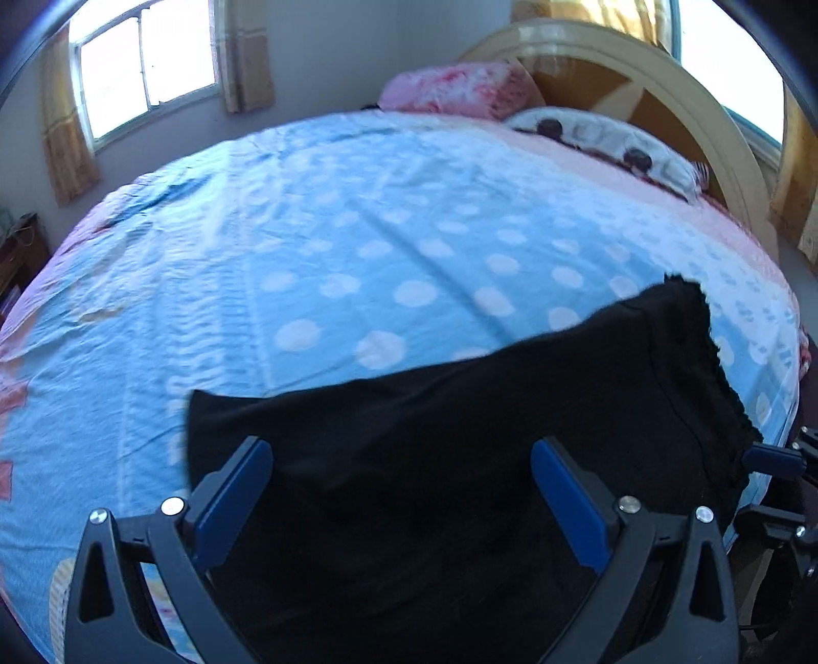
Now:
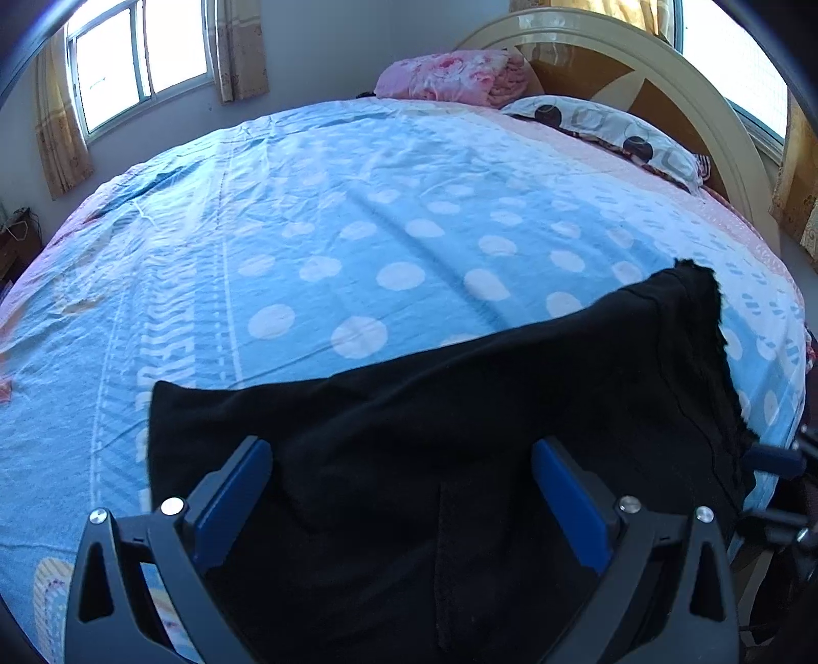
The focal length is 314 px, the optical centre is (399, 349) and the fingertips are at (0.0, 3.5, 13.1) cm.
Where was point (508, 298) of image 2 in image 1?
[513, 313]
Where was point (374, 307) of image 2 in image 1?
[393, 322]
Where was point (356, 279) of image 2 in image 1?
[374, 298]
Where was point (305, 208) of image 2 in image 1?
[321, 226]
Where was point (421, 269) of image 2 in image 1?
[433, 287]
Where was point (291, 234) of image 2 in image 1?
[310, 252]
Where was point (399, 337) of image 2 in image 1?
[415, 350]
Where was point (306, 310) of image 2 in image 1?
[330, 325]
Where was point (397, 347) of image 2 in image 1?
[414, 359]
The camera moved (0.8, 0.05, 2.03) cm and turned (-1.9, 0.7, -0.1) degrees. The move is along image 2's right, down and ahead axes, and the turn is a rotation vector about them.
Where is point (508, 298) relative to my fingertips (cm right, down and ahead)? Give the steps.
Match in image 1: (513, 313)
Lens distortion: small
With the camera's turn undone = (513, 313) rotated by (1.9, -0.7, 0.1) degrees = (509, 303)
Disparity in y = 303 − 298 = 5 px, too small to triangulate
Depth ≈ 18.8 cm
Right of the camera ≈ 6.9 cm
Down from the camera ≈ -3.2 cm
Offset = (right, down, depth) − fingertips = (6.9, -3.2, 18.8) − (0.0, 3.5, 13.1) = (6.9, -6.7, 5.7) cm
If I closed now, would that point be between the fingertips? no
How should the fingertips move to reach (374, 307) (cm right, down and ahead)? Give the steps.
Match in image 1: (393, 322)
Lens distortion: small
With the camera's turn undone = (393, 322) rotated by (1.9, -0.7, 0.1) degrees = (389, 311)
Disparity in x = 389 − 374 = 15 px
Pixels from centre = 389 − 399 = -10 px
Depth = (focal length × move right − pixels from centre × move ahead) ÷ disparity = (314 × 0.8 − (-10) × 2.03) ÷ 15 = (251.2 − (-20.3)) ÷ 15 = 271.5 ÷ 15 = 18.1 cm
Right of the camera = (x − centre x) × depth ÷ focal length = (374 − 399) × 18.1 ÷ 314 = -1.4 cm
Down from the camera = (y − centre y) × depth ÷ focal length = (307 − 349) × 18.1 ÷ 314 = -2.4 cm
Offset = (right, down, depth) − fingertips = (-1.4, -2.4, 18.1) − (0.0, 3.5, 13.1) = (-1.4, -5.9, 5.0) cm
If I closed now, would that point be between the fingertips? no
